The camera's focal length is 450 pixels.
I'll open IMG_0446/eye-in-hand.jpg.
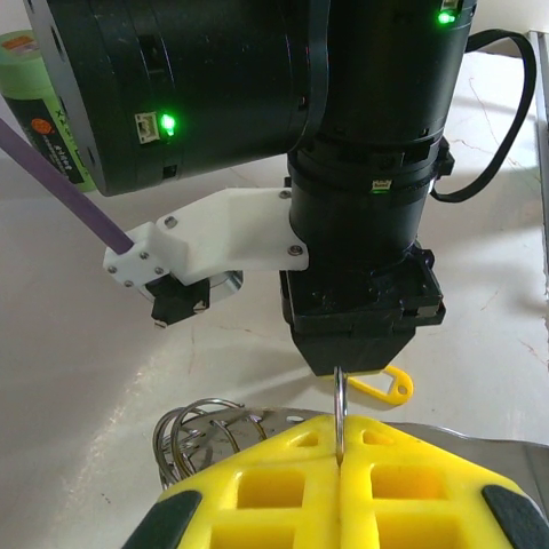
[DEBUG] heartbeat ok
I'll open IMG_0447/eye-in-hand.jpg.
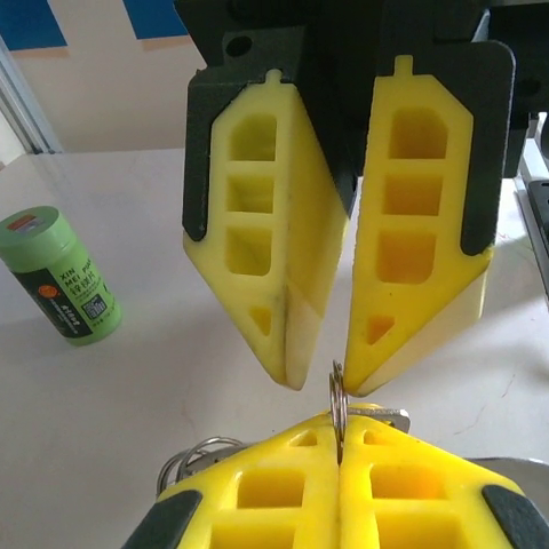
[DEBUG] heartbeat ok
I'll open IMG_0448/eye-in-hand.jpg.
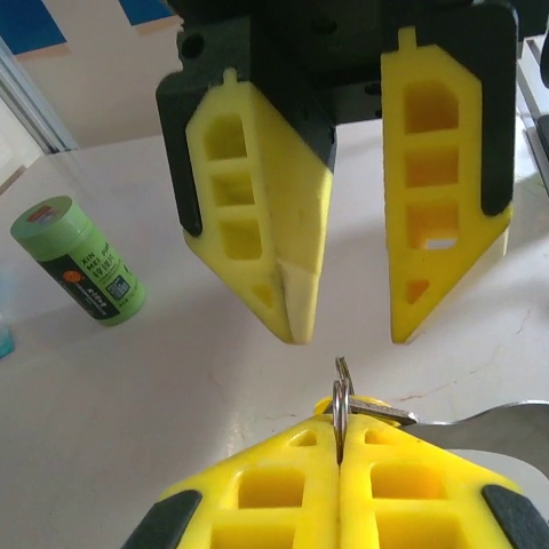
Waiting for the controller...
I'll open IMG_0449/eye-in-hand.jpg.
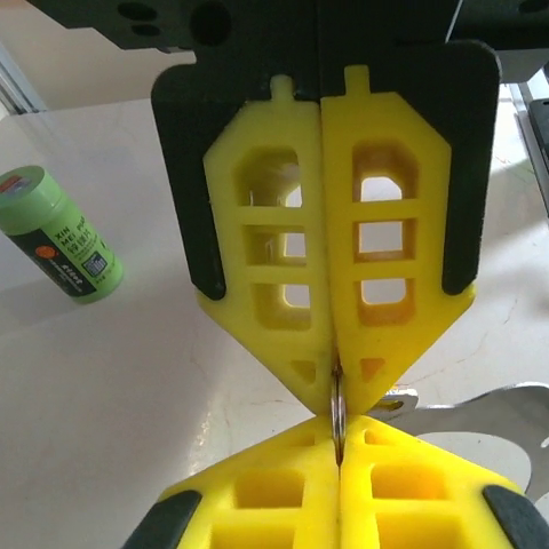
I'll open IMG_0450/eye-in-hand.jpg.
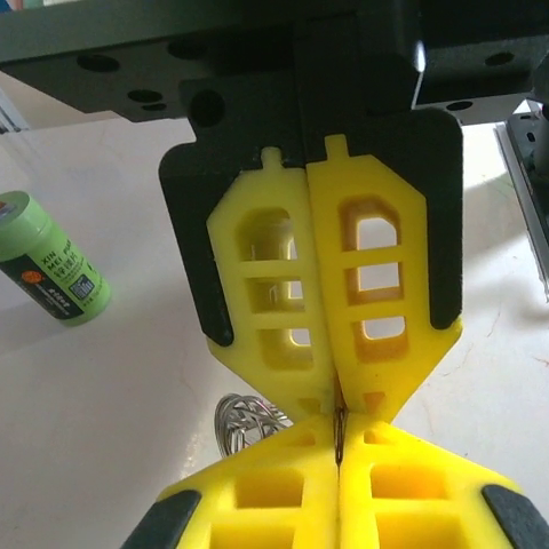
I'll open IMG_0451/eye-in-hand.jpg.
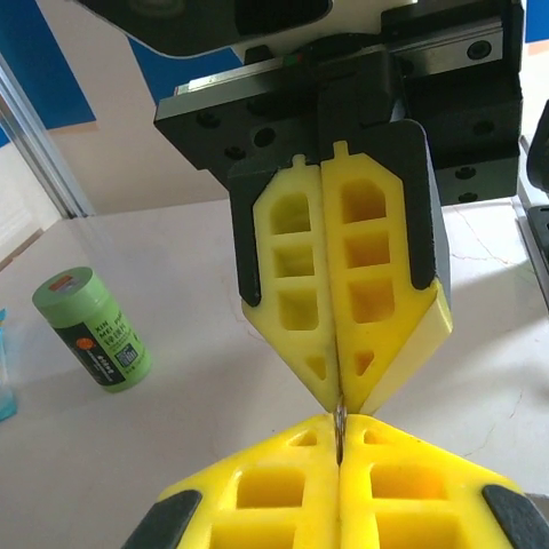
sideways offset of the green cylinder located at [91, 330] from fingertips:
20.0 cm left
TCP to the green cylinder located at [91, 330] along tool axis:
23.6 cm
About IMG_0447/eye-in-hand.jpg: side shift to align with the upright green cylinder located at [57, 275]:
20.6 cm left
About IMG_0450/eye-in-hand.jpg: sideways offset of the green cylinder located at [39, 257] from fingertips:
21.8 cm left
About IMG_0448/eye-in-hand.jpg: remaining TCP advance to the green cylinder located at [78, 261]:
24.4 cm
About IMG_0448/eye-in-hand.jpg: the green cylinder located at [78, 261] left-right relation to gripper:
left
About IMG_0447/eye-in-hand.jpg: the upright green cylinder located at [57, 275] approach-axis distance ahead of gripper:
22.3 cm
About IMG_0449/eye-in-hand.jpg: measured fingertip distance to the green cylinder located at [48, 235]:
31.7 cm
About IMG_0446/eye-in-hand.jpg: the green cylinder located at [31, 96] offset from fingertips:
20.6 cm left, 5.0 cm up, 24.9 cm forward
